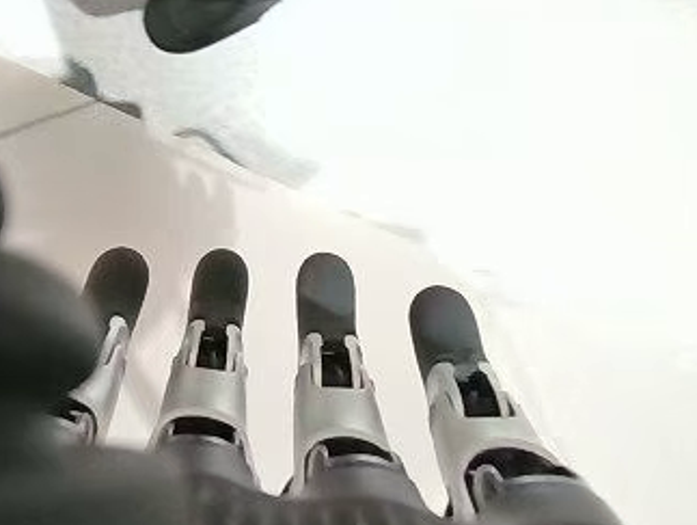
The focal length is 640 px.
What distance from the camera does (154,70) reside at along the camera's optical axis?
55.5 centimetres

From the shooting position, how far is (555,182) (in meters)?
0.670

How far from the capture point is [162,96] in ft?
1.939

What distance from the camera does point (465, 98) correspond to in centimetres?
63.5

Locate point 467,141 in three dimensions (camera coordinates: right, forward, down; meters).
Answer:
(0.108, 0.647, -0.114)

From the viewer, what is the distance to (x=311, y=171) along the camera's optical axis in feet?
2.087

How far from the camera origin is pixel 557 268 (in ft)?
2.293

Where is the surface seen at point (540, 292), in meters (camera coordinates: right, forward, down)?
(0.188, 0.704, 0.031)

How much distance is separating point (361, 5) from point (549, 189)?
0.251 metres

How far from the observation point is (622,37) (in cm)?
63.5

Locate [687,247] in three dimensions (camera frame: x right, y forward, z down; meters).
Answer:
(0.319, 0.704, -0.014)

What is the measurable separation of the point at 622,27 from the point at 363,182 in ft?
0.844

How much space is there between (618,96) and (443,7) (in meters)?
0.181

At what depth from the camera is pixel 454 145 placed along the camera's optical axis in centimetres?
64.7

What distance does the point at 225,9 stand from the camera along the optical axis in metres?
0.529

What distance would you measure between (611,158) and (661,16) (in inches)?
4.98
